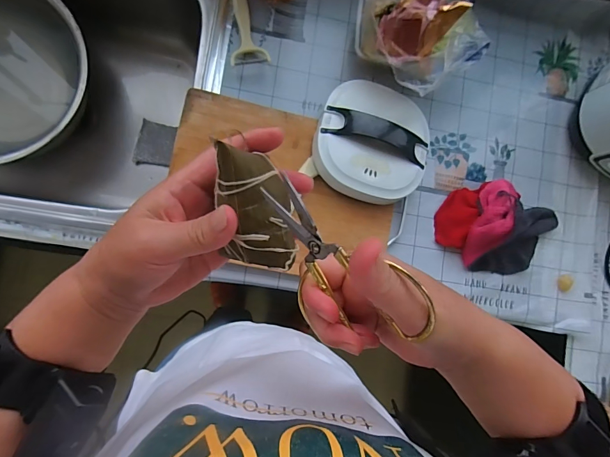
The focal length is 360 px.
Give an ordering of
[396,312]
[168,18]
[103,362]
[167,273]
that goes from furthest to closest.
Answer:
[168,18], [103,362], [167,273], [396,312]

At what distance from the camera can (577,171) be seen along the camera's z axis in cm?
61.5

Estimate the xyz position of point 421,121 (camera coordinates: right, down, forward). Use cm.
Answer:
(18.2, -16.7, 56.8)

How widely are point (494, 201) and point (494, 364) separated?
0.396 meters

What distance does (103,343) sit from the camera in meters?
0.242

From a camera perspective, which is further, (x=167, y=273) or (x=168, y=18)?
(x=168, y=18)

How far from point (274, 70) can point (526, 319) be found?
22.59 inches

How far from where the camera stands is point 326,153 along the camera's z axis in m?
0.508

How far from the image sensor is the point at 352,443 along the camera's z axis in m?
0.209

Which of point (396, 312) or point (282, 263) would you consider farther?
point (282, 263)

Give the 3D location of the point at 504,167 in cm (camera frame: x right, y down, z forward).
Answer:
(33.3, -10.1, 60.2)

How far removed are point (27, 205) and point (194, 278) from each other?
413 millimetres

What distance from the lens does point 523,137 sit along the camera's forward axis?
0.613 metres

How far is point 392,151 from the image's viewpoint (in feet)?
1.735

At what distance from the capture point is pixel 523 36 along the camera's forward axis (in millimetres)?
634

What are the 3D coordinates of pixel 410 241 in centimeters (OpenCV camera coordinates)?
(16.9, 2.1, 56.7)

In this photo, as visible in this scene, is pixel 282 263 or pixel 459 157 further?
pixel 459 157

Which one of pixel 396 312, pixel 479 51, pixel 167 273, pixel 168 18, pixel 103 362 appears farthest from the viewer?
pixel 168 18

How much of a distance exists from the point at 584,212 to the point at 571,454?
523 millimetres

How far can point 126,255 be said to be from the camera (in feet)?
0.680

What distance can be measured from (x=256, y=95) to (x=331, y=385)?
0.443 meters

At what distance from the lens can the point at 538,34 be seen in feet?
2.087

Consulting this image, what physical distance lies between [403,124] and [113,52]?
0.573m
